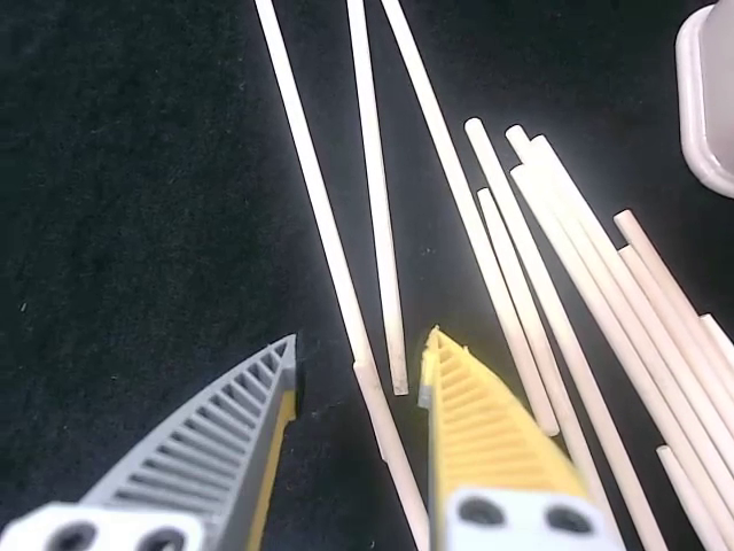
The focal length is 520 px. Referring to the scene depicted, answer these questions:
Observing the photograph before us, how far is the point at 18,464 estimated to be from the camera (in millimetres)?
160

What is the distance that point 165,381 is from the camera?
0.537 ft

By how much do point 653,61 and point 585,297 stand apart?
8.9 cm

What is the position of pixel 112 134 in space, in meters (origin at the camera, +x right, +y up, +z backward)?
(-0.085, 0.047, -0.185)

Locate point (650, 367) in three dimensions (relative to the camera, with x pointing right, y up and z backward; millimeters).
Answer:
(91, -31, -161)

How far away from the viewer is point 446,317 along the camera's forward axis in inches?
6.53

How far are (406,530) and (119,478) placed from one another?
0.097m

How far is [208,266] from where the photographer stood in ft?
0.565

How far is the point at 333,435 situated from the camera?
0.159 meters

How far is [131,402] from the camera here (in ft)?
0.533

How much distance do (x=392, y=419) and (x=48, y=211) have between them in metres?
0.135

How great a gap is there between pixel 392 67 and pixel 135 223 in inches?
4.14

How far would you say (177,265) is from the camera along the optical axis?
17.3cm

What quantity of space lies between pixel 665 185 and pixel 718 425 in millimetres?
77

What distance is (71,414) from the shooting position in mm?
162

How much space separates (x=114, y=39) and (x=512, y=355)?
0.596ft

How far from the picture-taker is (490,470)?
87 millimetres

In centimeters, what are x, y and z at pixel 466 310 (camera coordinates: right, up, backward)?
(3.6, -1.3, -16.6)
